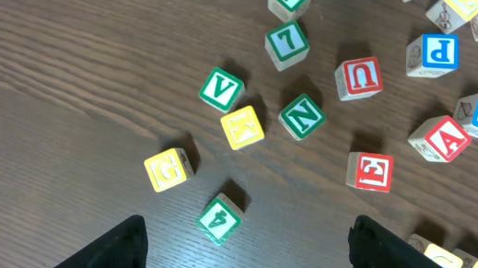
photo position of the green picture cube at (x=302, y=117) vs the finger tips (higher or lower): higher
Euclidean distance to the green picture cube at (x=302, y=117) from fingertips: 7 inches
